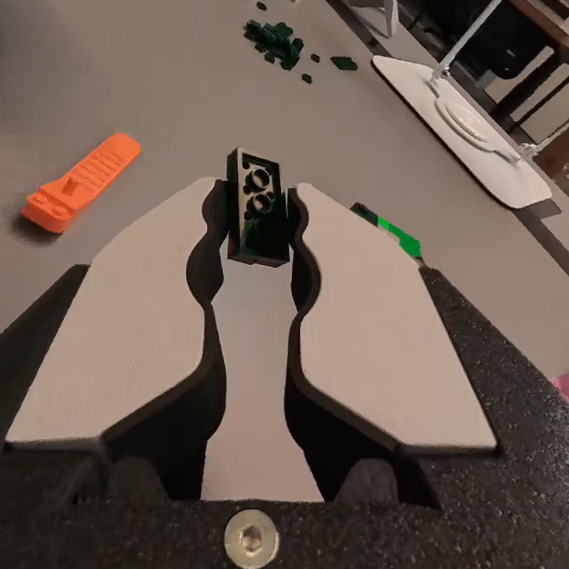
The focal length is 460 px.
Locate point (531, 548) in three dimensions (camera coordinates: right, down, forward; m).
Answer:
(0.028, 0.029, 0.059)

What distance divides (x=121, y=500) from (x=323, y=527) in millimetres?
24

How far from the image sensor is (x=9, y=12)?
22.1 cm

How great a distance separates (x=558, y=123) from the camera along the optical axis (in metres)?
3.326

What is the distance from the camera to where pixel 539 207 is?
1.642 feet

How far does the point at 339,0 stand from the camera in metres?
0.566

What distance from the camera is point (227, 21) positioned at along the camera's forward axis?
352 mm

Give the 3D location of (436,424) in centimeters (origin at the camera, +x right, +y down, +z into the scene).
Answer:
(2.1, 1.9, 7.0)

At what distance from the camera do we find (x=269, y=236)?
12.4cm

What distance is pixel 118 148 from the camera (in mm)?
204

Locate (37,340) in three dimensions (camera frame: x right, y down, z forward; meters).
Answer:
(-0.041, 0.009, 0.077)

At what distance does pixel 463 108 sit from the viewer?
0.524 metres

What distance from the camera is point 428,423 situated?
7.0cm
